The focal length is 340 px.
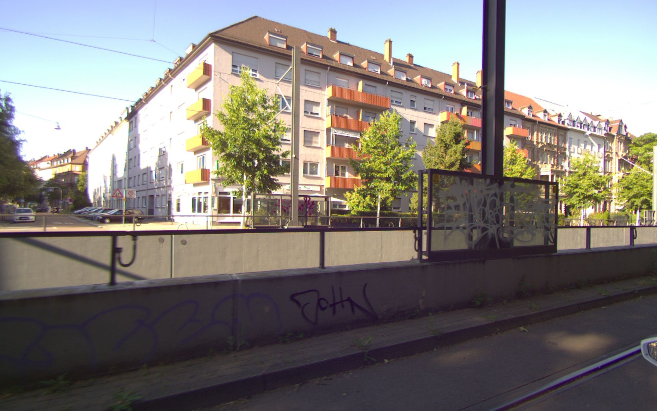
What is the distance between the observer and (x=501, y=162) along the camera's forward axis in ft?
16.9

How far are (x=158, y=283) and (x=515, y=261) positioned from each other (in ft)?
30.4

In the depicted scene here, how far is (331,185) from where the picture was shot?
3313 cm

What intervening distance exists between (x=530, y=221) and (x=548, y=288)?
128 cm

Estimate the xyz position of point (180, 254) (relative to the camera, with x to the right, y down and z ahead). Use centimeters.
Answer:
(-454, 134, 1015)

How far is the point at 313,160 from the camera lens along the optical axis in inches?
1313

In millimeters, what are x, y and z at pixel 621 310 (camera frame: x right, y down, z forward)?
(5032, 1710, 5838)

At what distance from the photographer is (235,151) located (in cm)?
1908

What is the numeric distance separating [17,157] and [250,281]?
48.1 metres

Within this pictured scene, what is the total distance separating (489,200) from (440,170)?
30950 millimetres

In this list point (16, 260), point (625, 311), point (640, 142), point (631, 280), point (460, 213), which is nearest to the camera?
point (460, 213)

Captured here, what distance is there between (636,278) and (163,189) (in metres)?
40.9

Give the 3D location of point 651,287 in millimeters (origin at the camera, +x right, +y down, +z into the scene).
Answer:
(6859, 1636, 7217)

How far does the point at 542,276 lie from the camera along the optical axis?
567 centimetres

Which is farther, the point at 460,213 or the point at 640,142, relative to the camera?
the point at 640,142

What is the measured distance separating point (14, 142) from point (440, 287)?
54.1 meters

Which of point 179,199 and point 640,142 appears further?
point 640,142

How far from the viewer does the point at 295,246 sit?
12.0 m

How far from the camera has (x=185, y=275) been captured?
1022cm

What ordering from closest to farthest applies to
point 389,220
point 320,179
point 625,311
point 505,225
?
point 505,225 → point 625,311 → point 389,220 → point 320,179

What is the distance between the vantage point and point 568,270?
609cm

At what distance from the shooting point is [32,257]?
846cm

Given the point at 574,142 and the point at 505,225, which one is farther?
the point at 574,142
